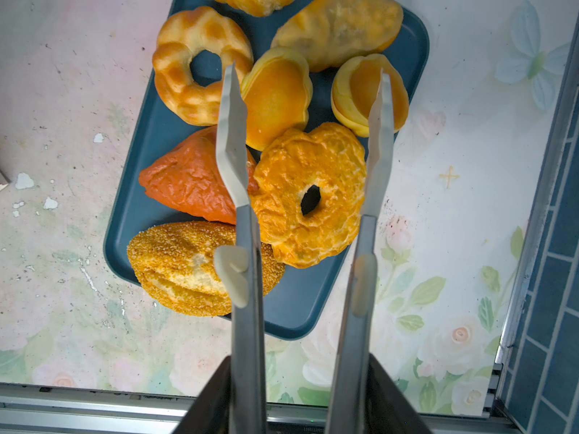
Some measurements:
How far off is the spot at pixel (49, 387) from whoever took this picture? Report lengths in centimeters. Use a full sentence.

In camera coordinates, the spot at pixel (49, 387) has a depth of 32.3cm.

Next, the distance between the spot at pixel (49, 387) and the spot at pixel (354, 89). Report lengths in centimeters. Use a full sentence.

Measured point to point, the spot at pixel (49, 387) and the spot at pixel (354, 89) are 50.2cm apart.

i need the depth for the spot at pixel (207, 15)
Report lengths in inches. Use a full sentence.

The range from the camera to the spot at pixel (207, 15) is 9.8in.

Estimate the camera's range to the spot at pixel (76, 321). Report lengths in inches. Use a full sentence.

From the viewpoint of this photo, the spot at pixel (76, 321) is 12.2in away.

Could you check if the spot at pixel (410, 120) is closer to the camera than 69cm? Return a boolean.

True

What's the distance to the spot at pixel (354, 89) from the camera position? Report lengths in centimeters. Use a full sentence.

Looking through the camera, the spot at pixel (354, 89) is about 22.0cm away.

